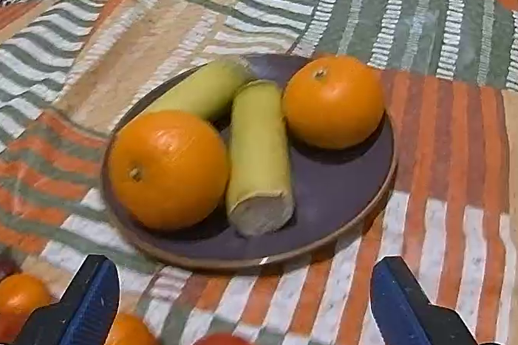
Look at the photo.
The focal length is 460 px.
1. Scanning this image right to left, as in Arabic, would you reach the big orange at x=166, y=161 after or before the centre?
after
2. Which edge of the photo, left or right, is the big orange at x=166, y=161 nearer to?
left
